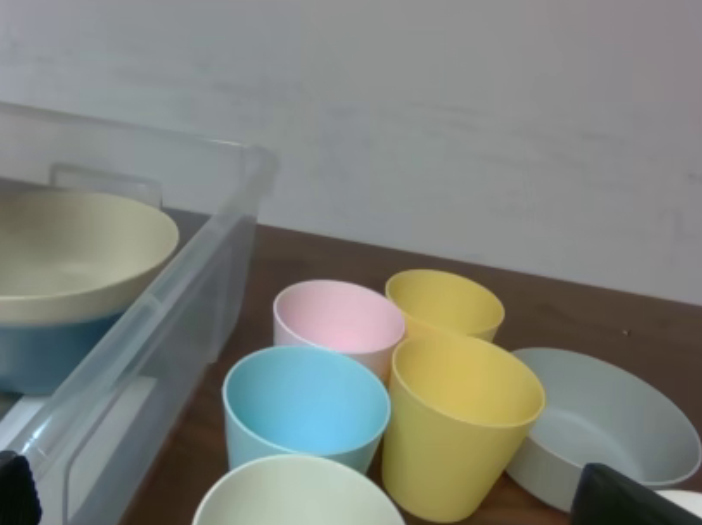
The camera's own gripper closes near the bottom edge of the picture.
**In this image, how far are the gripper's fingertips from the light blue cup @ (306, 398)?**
20.2 centimetres.

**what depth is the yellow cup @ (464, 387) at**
32.2 centimetres.

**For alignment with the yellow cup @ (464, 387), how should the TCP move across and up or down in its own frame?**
9.5 centimetres right, then 10.8 centimetres down.

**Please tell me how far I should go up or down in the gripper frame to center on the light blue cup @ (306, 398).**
9.9 centimetres down.

